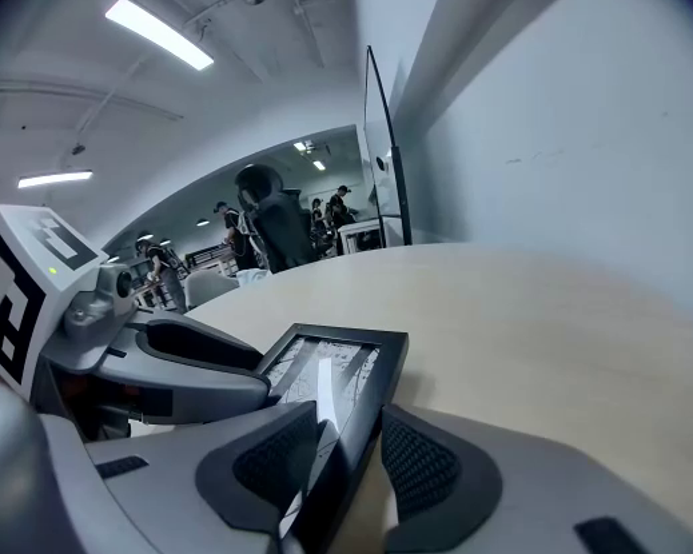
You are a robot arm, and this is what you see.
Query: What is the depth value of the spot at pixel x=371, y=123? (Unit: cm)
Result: Depth: 126.1 centimeters.
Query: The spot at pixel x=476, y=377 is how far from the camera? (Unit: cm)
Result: 13.7 centimeters.
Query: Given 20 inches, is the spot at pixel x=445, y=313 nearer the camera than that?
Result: yes
